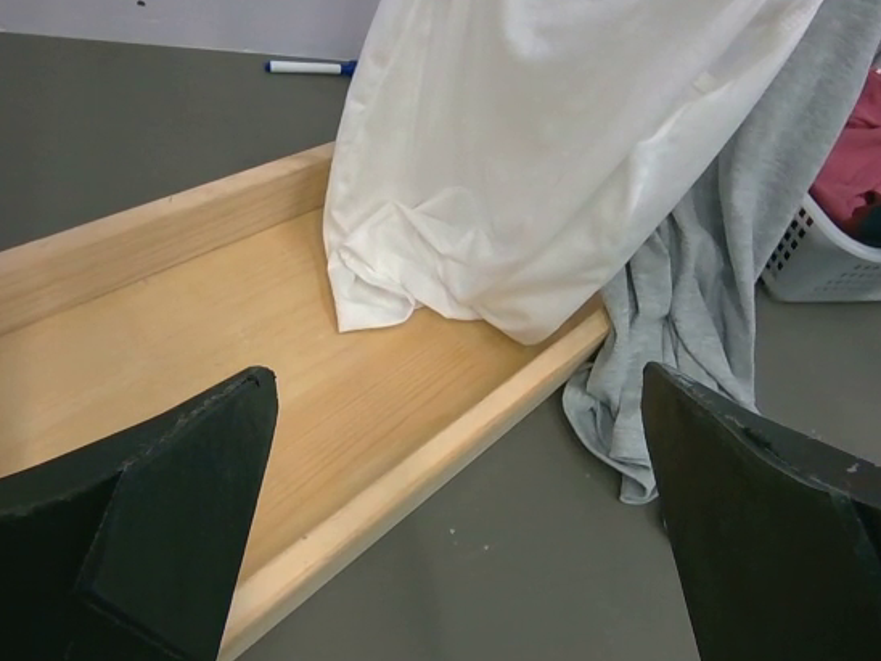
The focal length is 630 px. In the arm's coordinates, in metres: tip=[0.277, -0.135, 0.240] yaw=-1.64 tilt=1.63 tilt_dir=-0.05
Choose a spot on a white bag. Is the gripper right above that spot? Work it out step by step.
White bag: pixel (539, 119)
Where the gripper would land: (335, 639)
Gap right in the image ≈ 0.060 m
Gap up in the image ≈ 0.225 m
Image right, in the arm's axes = (cos(yaw), sin(yaw)) = (cos(-1.64), sin(-1.64)) = (-0.069, -0.998)
Image up, in the arm's axes = (-sin(yaw), cos(yaw)) = (0.998, -0.069)
Move = gap right * image right + gap up * image up = 0.060 * (-0.069, -0.998) + 0.225 * (0.998, -0.069) = (0.220, -0.075) m
Target = tip + move = (0.277, -0.135) + (0.220, -0.075) = (0.497, -0.210) m
Length of the move = sqrt(0.220^2 + (-0.075)^2) = 0.232 m
Lined up (within 0.02 m)? 0.232 >= 0.02, so no
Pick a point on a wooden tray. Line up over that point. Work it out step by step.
Wooden tray: pixel (171, 344)
Where the gripper would land: (335, 639)
Gap right in the image ≈ -0.121 m
Gap up in the image ≈ 0.148 m
Image right, in the arm's axes = (cos(yaw), sin(yaw)) = (cos(-1.64), sin(-1.64)) = (-0.069, -0.998)
Image up, in the arm's axes = (-sin(yaw), cos(yaw)) = (0.998, -0.069)
Move = gap right * image right + gap up * image up = -0.121 * (-0.069, -0.998) + 0.148 * (0.998, -0.069) = (0.156, 0.111) m
Target = tip + move = (0.277, -0.135) + (0.156, 0.111) = (0.433, -0.024) m
Length of the move = sqrt(0.156^2 + 0.111^2) = 0.191 m
Lined up before the move (within 0.02 m)? 0.191 >= 0.02, so no
